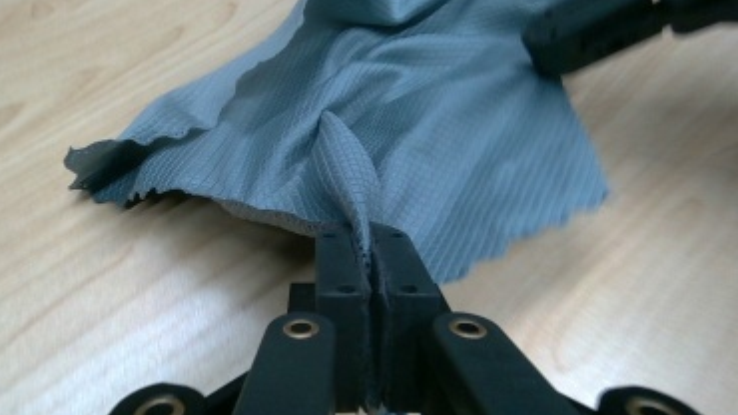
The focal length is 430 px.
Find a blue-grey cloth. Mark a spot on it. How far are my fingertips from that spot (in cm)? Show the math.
Where the fingertips would meet: at (354, 260), depth ~ 11.2 cm
Blue-grey cloth: at (387, 120), depth ~ 16.8 cm
Ahead = object depth - fingertip depth = 16.8 - 11.2 = 5.6 cm
Right of the fingertips ~ 1.8 cm
Down from the fingertips ~ -5.1 cm
Straight-line distance = sqrt(ahead**2 + right**2 + down**2) = sqrt(5.6**2 + 1.8**2 + (-5.1)**2) = 7.8 cm
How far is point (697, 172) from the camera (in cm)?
18.6
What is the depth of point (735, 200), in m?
0.179
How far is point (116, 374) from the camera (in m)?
0.134
